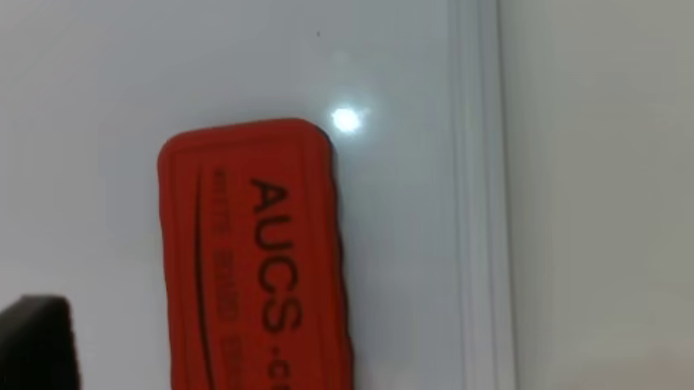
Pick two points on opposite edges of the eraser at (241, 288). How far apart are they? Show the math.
Physical size ≈ 5.7 cm
Endpoints: (166, 293), (342, 282)
Size in the image = √((342 - 166)² + (293 - 282)²) = 176 px
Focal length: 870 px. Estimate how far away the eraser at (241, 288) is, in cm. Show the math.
Distance from the camera = focal length × physical size / size in the image = 870 × 5.7 / 176 = 28.2 cm
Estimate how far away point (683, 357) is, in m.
0.296
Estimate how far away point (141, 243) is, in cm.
31.0
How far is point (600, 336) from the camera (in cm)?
29.8
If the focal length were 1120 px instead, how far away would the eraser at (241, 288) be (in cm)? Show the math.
Distance from the camera = focal length × physical size / size in the image = 1120 × 5.7 / 176 = 36.3 cm
